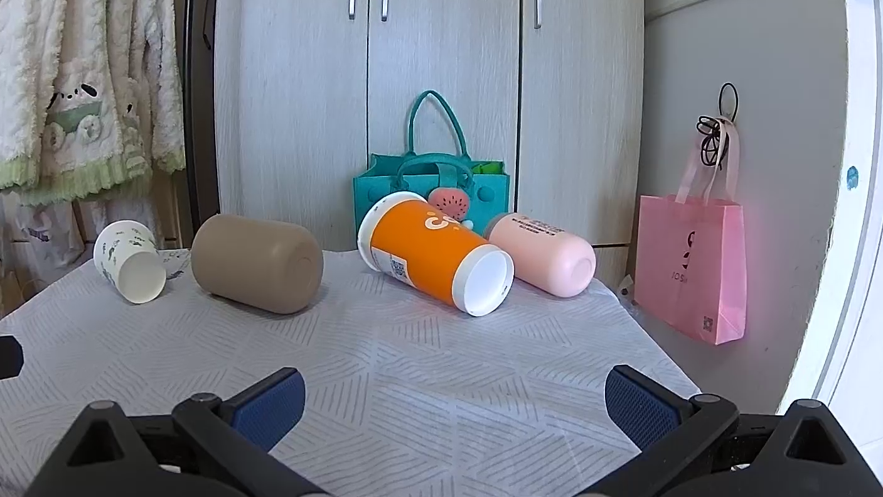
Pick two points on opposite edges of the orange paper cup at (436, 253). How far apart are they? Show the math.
Actual size ≈ 6.9 cm
Edge pixels: (419, 290), (453, 219)
Size in the image = sqrt((453 - 419)^2 + (290 - 219)^2) = 79 px
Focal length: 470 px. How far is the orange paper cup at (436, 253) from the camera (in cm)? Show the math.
Distance from the camera = focal length * actual size / size in the image = 470 * 6.9 / 79 = 41.1 cm
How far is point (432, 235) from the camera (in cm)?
40.0
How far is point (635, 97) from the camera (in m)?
1.10
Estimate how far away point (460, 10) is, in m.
0.95
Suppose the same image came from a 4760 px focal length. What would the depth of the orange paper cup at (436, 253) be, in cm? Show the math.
Distance from the camera = focal length * actual size / size in the image = 4760 * 6.9 / 79 = 415.7 cm
